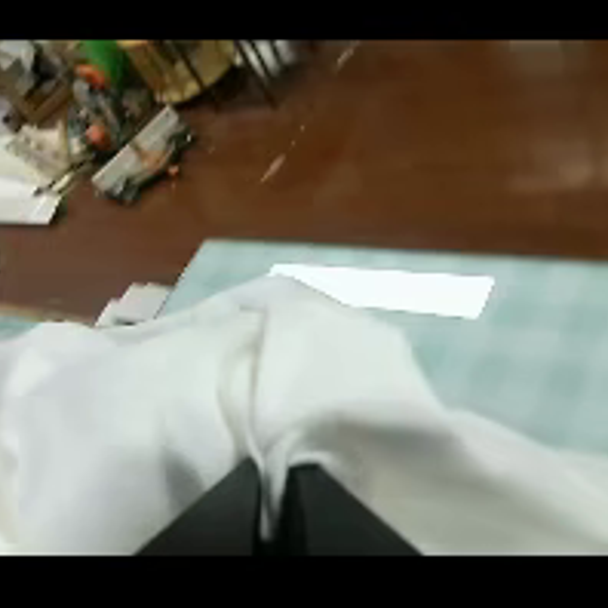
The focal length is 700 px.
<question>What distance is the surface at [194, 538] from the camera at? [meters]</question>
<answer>Its depth is about 0.135 meters.</answer>
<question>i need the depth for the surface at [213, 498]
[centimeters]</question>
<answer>That's 15.6 centimeters.</answer>
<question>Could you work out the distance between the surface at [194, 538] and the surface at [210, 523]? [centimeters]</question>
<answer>~0.8 centimeters</answer>
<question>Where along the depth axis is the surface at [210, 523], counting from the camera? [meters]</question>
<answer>0.143 meters from the camera.</answer>
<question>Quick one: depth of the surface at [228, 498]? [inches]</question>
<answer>6.2 inches from the camera.</answer>
